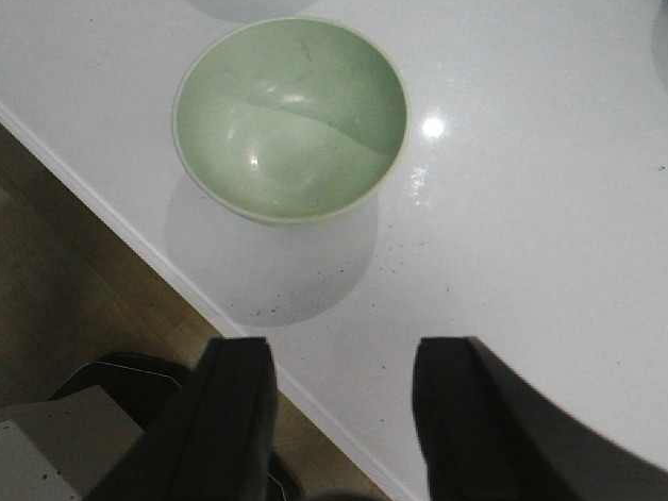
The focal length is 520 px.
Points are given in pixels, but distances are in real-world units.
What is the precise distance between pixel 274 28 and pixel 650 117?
0.264 m

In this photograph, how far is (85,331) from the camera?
100.7cm

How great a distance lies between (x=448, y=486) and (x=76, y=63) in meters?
0.394

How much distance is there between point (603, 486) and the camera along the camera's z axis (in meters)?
0.069

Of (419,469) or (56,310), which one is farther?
(56,310)

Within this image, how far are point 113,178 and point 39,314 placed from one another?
808mm

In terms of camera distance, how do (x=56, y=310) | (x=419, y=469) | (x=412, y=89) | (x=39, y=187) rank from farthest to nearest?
(x=39, y=187) > (x=56, y=310) > (x=412, y=89) > (x=419, y=469)

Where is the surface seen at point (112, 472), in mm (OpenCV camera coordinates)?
(-32, 32, 77)

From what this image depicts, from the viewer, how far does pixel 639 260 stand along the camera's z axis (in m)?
0.332

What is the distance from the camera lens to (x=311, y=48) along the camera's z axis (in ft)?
1.052

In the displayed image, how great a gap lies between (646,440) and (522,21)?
29.4 centimetres

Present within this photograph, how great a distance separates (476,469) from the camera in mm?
78

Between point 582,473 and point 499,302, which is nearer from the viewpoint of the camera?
point 582,473

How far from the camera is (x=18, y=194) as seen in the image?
1.092 meters

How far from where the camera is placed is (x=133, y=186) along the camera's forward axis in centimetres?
34.5

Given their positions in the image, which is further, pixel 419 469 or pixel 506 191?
pixel 506 191

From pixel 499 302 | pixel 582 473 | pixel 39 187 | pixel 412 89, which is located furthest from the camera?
pixel 39 187

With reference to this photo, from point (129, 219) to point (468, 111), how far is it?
0.240 metres

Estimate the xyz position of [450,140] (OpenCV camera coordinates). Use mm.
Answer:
(80, -75, 358)

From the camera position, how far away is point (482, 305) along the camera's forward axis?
322mm

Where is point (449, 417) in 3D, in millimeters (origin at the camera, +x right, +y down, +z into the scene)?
(19, 28, 88)

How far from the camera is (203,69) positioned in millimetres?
302

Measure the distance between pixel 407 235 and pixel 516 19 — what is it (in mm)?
194
